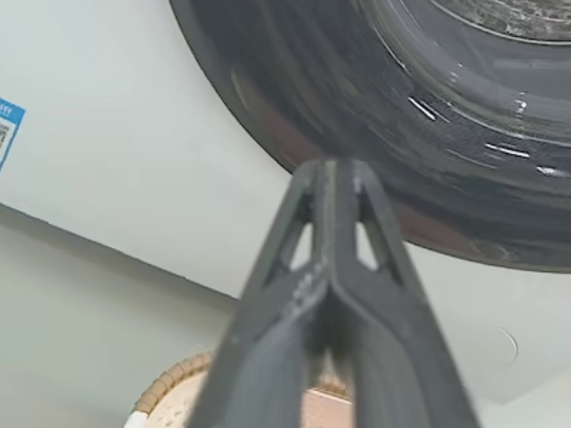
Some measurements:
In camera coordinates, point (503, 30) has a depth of 44.5 centimetres.
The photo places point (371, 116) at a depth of 44.4 centimetres.
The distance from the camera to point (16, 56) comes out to 48.5 centimetres.
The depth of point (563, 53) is 45.2 centimetres.
